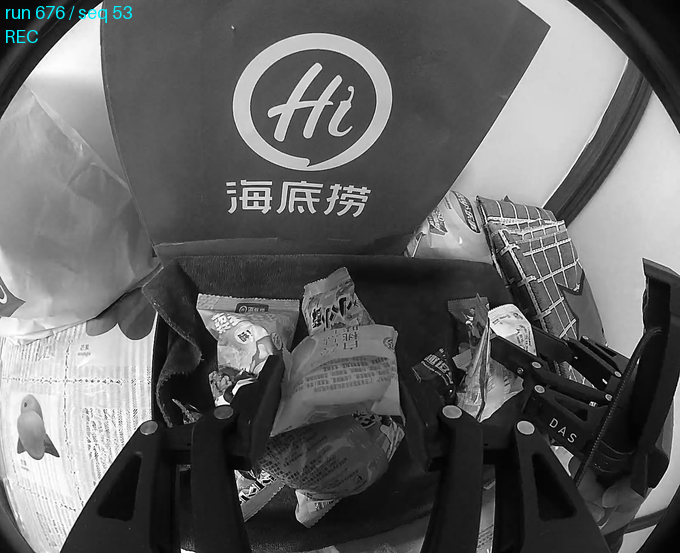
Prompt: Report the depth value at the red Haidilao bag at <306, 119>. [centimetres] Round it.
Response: 11 centimeters

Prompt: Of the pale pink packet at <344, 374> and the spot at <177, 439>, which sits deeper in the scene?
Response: The pale pink packet at <344, 374>

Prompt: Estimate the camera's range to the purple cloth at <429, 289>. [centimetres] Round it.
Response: 25 centimeters

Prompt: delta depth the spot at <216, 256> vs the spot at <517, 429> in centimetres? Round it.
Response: 12 centimeters

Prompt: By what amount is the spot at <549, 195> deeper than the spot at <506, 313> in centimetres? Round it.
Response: 22 centimeters

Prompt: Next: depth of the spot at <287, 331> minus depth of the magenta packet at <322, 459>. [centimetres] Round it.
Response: 7 centimeters

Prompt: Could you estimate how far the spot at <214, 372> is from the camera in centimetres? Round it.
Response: 15 centimeters

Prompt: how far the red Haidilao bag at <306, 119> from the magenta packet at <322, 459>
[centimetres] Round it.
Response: 17 centimeters

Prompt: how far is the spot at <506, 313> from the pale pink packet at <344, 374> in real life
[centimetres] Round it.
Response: 16 centimeters

